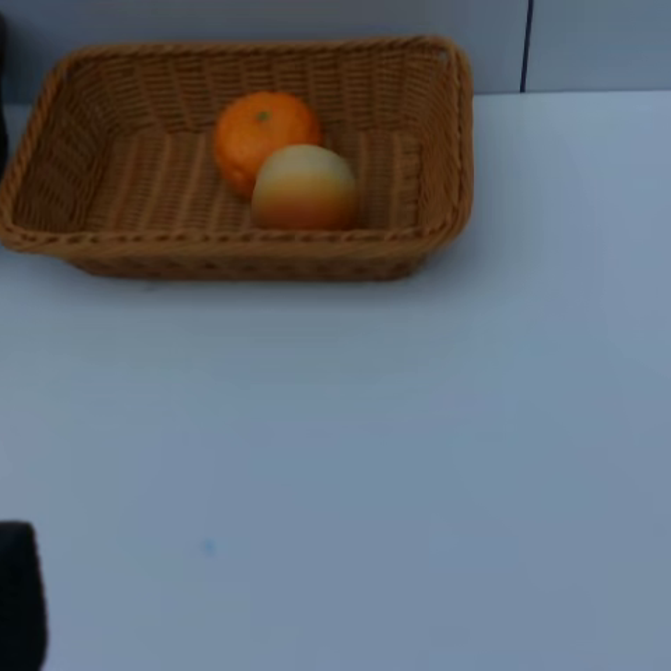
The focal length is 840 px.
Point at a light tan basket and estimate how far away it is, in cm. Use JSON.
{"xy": [242, 253], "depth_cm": 49.8}
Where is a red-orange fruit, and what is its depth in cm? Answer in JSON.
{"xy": [304, 188], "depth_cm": 50.3}
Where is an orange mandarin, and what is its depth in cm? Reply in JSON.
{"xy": [266, 134], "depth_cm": 54.9}
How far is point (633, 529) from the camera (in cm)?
44.1
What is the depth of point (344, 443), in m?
0.49
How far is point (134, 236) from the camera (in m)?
0.51
